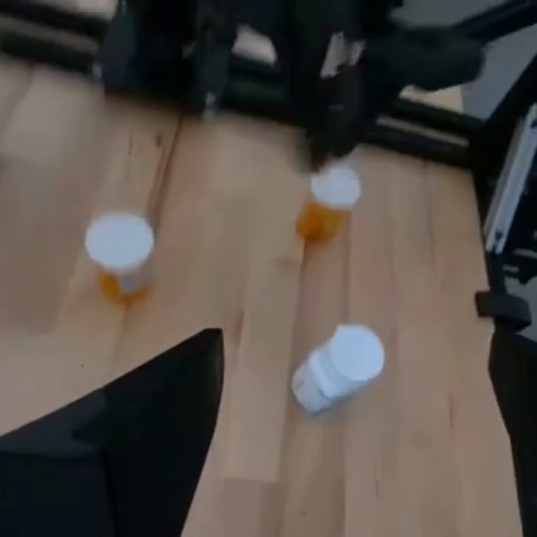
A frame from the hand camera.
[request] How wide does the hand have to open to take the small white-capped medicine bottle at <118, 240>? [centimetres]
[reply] 3.6
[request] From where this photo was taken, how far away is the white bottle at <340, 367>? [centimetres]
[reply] 31.6
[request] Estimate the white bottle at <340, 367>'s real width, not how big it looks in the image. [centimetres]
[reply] 3.9
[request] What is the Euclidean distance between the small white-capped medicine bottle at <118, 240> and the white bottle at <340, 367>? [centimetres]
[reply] 17.5
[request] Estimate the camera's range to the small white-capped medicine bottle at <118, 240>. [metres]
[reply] 0.332
